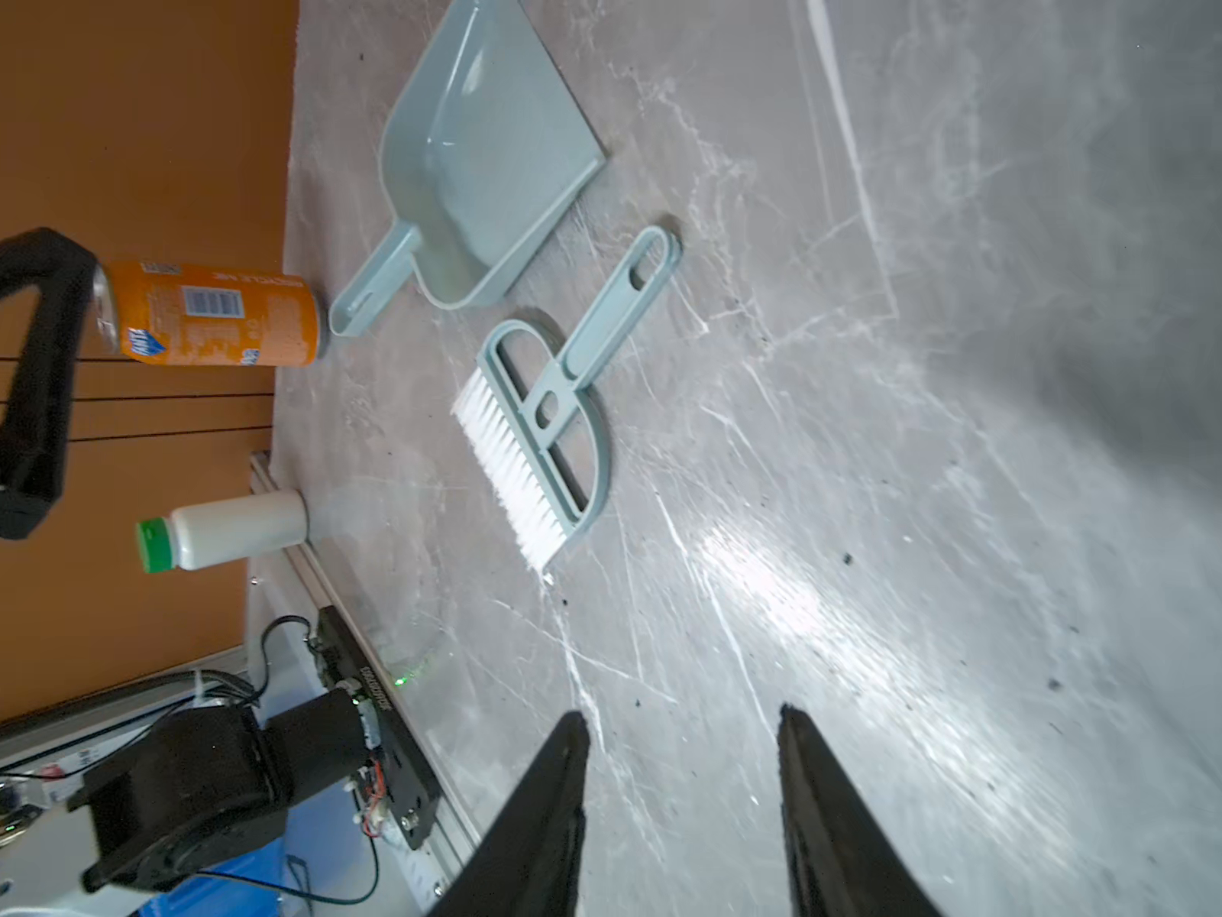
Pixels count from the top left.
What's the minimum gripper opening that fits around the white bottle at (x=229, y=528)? I'd put it at 4.9 cm.
